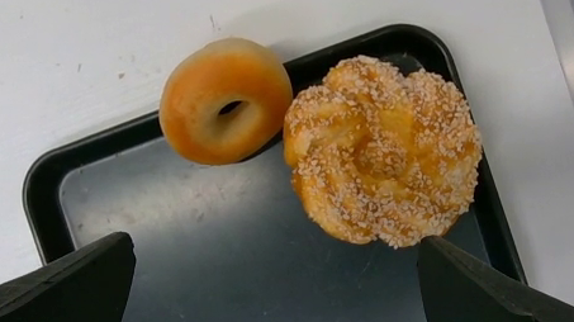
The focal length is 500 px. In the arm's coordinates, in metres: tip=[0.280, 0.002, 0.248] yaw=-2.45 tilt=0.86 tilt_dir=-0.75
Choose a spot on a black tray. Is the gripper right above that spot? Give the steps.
Black tray: pixel (256, 287)
Where the gripper would land: (321, 209)
Error right in the picture ≈ -0.058 m
Error up in the picture ≈ -0.067 m
Picture right, in the arm's axes = (cos(yaw), sin(yaw)) = (cos(-2.45), sin(-2.45)) = (-0.770, -0.638)
Picture up, in the arm's axes = (-sin(yaw), cos(yaw)) = (0.638, -0.770)
Move = error right · picture right + error up · picture up = -0.058 · (-0.770, -0.638) + (-0.067) · (0.638, -0.770) = (0.002, 0.089) m
New position = tip + move = (0.280, 0.002) + (0.002, 0.089) = (0.282, 0.091) m
Distance to move = √(0.002² + 0.089²) = 0.089 m
Lined up (within 0.02 m)? 0.089 ≥ 0.02, so no
